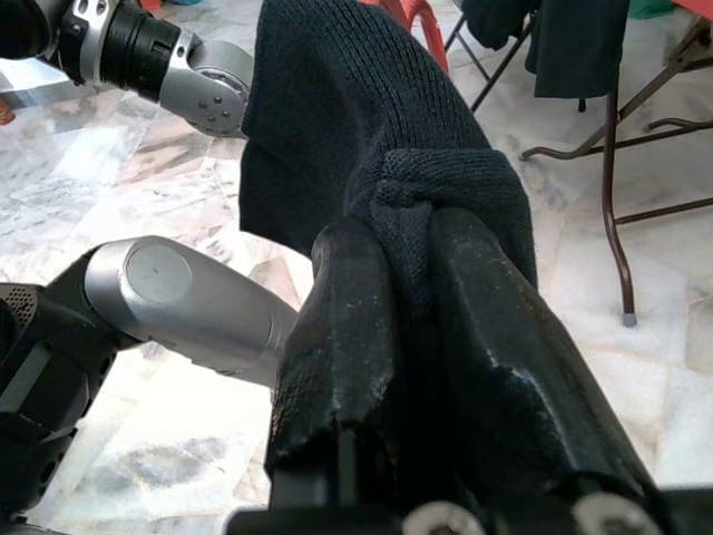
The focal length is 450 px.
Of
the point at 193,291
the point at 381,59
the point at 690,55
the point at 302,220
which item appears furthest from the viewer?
the point at 690,55

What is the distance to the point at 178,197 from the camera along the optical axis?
1.294 m

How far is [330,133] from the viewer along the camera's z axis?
12.2 cm

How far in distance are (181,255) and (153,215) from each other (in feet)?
3.334

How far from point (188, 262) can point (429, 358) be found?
1.024 feet

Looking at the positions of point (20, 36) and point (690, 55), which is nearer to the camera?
point (20, 36)

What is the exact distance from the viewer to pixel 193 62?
0.975ft

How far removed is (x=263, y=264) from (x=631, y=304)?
828mm

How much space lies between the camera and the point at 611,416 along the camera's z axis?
0.073 m

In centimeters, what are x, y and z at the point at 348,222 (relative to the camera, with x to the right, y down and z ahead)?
(-0.2, -0.8, 8.6)

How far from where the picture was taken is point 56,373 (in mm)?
271

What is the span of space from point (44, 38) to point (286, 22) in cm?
23.5

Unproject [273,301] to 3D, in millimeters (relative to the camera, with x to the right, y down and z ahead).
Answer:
(-76, 36, 410)

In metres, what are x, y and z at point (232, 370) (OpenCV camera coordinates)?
(-0.111, 0.097, 0.398)

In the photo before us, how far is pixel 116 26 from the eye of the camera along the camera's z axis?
0.276 meters

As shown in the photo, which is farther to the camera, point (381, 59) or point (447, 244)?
point (381, 59)

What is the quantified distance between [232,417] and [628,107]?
0.985 meters

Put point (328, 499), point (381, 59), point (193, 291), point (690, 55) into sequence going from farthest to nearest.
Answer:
point (690, 55) > point (193, 291) > point (381, 59) > point (328, 499)

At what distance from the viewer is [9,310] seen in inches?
10.56

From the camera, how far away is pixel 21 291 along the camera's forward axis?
27.8cm

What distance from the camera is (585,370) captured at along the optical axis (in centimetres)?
6.8

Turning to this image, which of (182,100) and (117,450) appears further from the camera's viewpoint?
(117,450)

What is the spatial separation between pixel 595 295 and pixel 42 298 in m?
1.073
